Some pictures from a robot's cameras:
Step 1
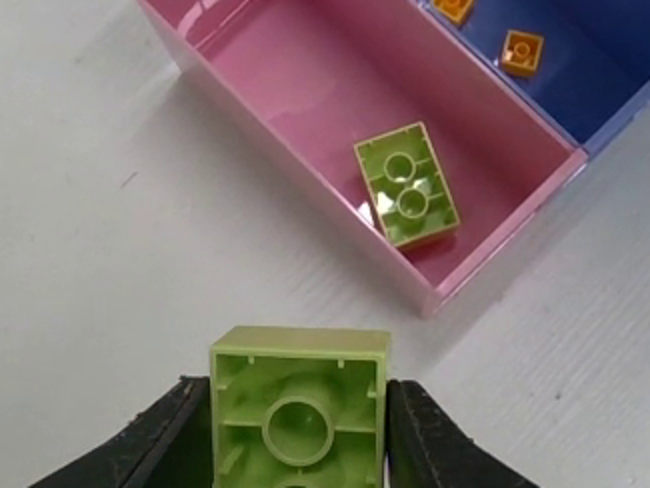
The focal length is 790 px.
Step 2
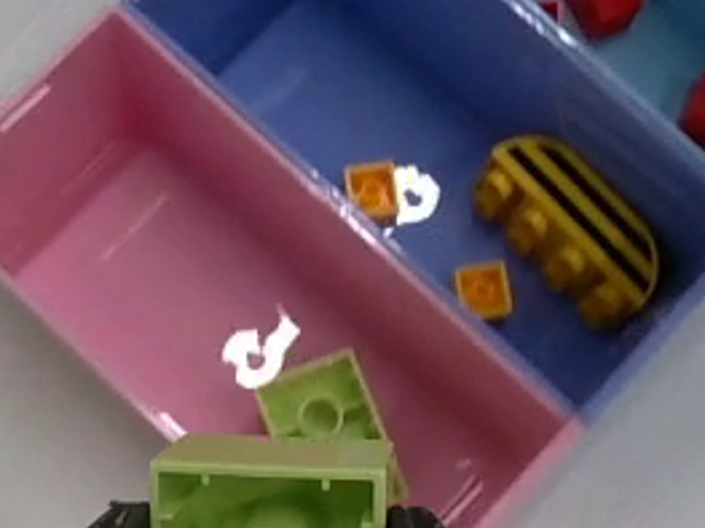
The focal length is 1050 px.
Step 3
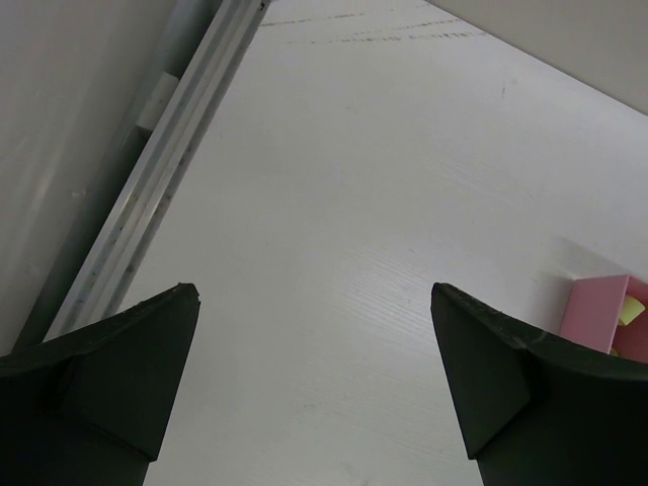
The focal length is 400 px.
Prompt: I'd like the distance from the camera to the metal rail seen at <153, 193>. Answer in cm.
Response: 39.7

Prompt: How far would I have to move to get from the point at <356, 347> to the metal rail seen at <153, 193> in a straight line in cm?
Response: 25.7

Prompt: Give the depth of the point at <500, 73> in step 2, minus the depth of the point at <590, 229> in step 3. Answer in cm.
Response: -15.2

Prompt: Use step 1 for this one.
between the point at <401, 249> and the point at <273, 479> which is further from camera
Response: point at <401, 249>

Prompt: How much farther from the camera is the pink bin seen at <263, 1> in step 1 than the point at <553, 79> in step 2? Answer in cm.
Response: 6.8

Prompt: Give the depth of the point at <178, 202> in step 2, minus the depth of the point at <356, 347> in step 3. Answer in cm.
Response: -5.9

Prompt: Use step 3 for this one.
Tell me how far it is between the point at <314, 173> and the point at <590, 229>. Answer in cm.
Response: 34.1

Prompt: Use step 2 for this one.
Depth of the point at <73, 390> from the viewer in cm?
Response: 32.8

